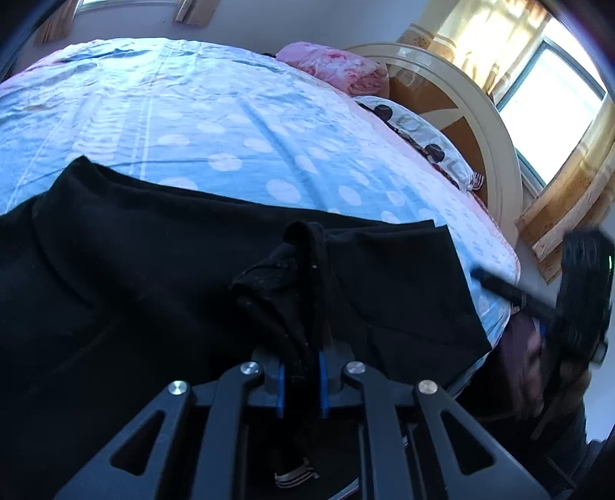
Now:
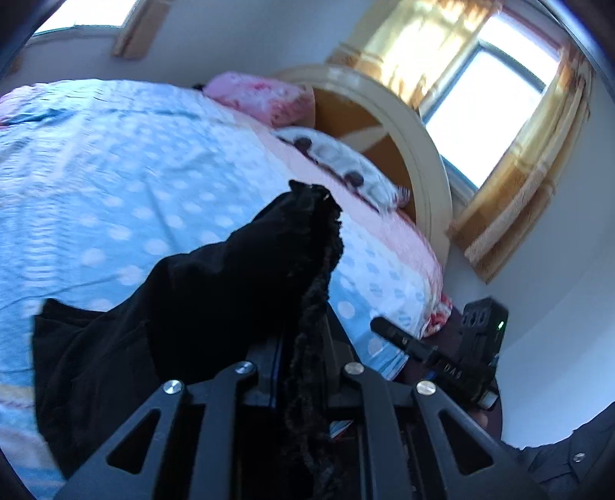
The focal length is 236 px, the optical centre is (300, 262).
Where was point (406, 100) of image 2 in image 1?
[480, 86]
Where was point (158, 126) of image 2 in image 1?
[240, 67]
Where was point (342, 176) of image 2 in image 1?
[423, 147]
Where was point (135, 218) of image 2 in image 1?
[229, 120]
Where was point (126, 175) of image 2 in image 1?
[214, 91]
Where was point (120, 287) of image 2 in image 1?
[209, 170]
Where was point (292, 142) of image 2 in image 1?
[372, 109]
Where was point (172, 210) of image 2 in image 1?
[275, 122]
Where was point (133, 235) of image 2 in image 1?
[228, 131]
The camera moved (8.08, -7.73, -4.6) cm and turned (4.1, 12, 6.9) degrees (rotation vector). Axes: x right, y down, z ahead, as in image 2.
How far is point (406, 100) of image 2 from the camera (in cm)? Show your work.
Match in image 1: (480, 86)
Lens distortion: too large to triangulate
Depth ~ 95.3 cm
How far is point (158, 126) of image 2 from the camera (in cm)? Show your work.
Match in image 1: (240, 67)
Lens distortion: too large to triangulate
Depth ~ 47.5 cm
